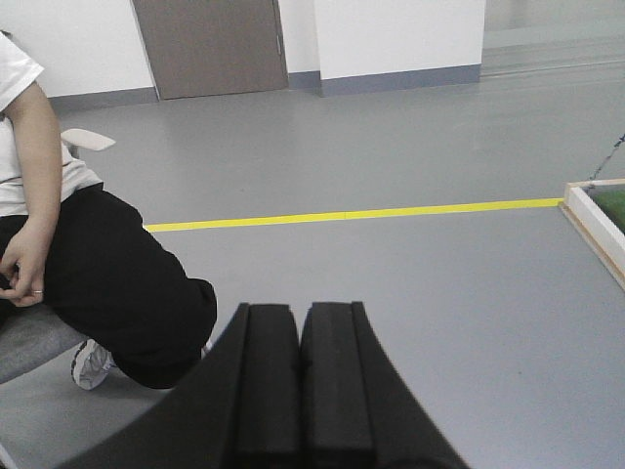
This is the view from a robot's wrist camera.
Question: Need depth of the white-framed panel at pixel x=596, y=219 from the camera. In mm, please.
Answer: 1461 millimeters.

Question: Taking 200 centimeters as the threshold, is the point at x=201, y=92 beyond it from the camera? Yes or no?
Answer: Yes

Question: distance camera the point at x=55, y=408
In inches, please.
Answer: Looks like 47.6 inches.

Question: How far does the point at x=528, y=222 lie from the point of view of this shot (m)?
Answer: I'd say 1.629 meters.

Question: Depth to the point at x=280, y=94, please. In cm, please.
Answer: 316.2 centimeters from the camera.

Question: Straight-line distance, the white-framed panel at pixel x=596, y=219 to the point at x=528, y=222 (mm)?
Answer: It comes to 209 millimeters.

